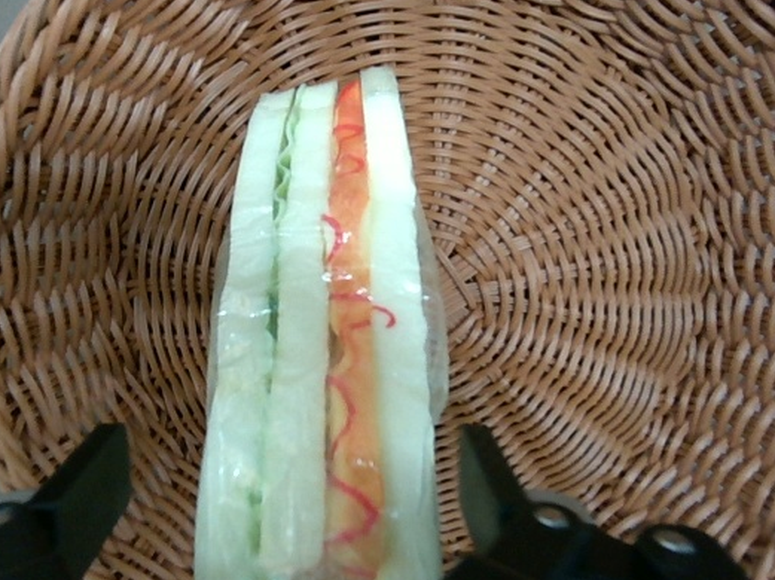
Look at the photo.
sandwich pixel	x=326, y=379
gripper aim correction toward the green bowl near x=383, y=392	Green bowl not found
